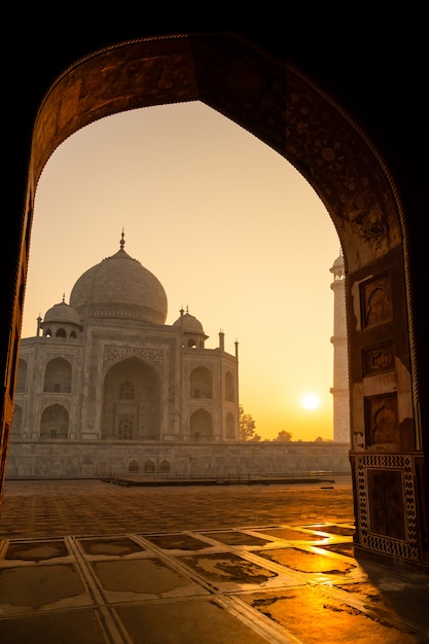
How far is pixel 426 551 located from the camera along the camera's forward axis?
3512 millimetres

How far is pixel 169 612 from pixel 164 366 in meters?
25.6

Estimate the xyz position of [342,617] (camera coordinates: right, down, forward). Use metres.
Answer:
(0.62, 1.45, 2.48)

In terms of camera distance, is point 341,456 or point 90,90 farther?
point 341,456

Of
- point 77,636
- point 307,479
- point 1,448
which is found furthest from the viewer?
point 307,479

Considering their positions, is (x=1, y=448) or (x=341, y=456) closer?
(x=1, y=448)

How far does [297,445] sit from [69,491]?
1281cm

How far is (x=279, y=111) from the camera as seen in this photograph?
4551mm

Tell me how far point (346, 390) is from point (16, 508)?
82.6 feet

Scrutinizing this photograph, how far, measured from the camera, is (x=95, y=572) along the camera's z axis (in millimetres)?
3398

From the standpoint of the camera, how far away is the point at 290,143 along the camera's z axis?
4742 mm

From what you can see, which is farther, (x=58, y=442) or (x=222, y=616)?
(x=58, y=442)

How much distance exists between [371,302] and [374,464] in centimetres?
137

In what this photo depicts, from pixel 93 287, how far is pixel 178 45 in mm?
29294

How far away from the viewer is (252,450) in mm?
21438

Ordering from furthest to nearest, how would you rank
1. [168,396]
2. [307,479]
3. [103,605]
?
[168,396], [307,479], [103,605]

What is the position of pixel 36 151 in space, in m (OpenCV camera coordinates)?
(-1.30, -1.25, 3.71)

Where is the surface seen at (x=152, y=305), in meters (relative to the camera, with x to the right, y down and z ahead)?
(-4.01, -1.10, 32.97)

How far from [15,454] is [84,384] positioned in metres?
8.64

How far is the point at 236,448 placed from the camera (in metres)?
21.2

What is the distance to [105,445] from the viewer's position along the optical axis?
19.1 metres

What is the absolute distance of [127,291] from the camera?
32.1m

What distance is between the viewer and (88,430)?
84.9 feet
